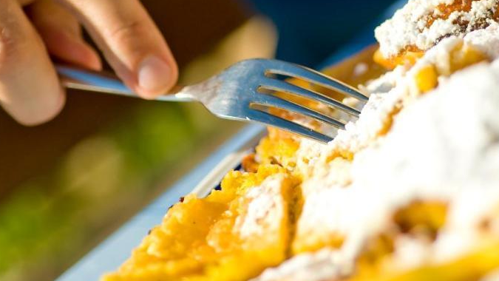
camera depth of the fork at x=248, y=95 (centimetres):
51
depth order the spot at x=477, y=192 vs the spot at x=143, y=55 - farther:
spot at x=143, y=55
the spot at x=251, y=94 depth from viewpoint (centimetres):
51
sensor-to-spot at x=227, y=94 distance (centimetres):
52
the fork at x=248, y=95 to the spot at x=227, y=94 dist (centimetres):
1
